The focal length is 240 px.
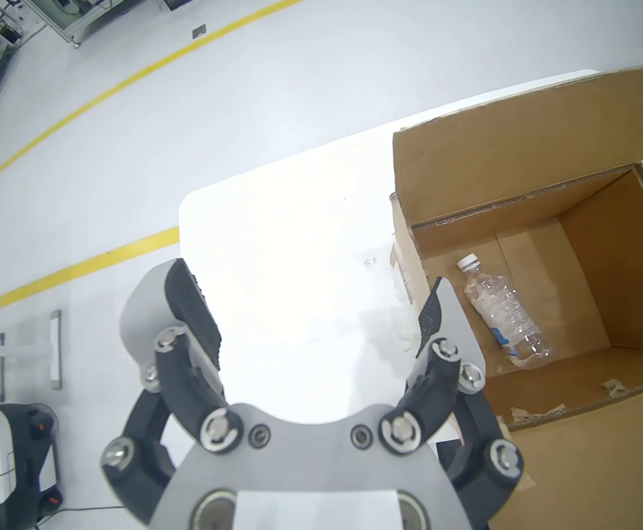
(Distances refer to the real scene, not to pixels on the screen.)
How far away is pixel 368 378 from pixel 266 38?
2014 millimetres

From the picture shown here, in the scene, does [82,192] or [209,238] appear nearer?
[209,238]

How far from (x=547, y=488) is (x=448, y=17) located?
1.975m

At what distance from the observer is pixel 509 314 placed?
1.101 ft

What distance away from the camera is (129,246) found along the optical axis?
1368 mm

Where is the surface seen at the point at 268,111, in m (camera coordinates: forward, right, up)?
(1.343, -0.257, 0.887)

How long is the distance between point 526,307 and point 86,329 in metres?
1.941

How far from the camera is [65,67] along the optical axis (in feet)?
6.721

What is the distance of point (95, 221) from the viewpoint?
148.0 centimetres

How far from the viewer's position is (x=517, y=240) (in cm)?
39.2

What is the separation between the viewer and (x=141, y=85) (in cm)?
166.1

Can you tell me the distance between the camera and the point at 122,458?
0.062 meters

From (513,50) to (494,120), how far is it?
159.7 centimetres

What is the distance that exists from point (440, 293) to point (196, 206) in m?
0.586

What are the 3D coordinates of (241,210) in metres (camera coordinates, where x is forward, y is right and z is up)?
(0.533, -0.158, 0.127)

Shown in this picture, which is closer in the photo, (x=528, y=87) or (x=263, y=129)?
(x=528, y=87)

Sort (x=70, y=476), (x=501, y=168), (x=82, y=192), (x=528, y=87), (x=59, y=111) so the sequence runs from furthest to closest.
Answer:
(x=59, y=111) → (x=82, y=192) → (x=70, y=476) → (x=528, y=87) → (x=501, y=168)

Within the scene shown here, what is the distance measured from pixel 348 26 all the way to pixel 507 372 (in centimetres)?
188.1

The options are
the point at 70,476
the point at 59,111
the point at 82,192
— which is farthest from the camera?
the point at 59,111

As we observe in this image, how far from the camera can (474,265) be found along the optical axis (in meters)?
0.369

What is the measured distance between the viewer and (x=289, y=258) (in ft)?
1.594

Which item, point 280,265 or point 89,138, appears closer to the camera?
point 280,265

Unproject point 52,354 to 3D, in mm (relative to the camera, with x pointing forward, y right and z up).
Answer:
(1331, -1575, -527)
